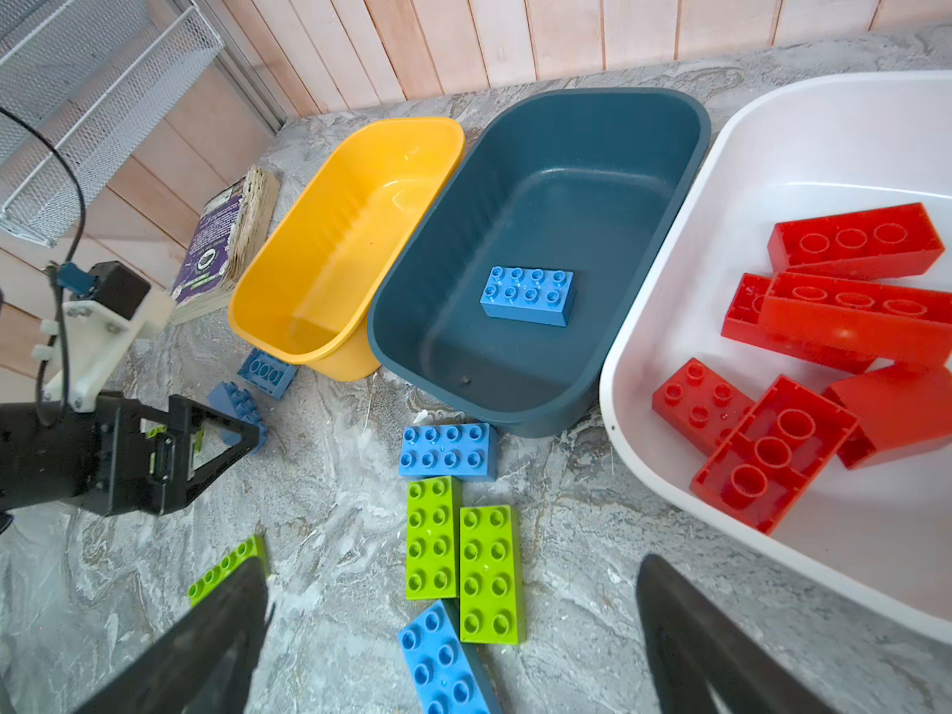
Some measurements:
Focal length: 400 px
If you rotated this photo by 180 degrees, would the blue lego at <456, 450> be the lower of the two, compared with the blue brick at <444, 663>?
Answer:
yes
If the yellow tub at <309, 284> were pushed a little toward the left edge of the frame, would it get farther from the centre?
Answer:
yes
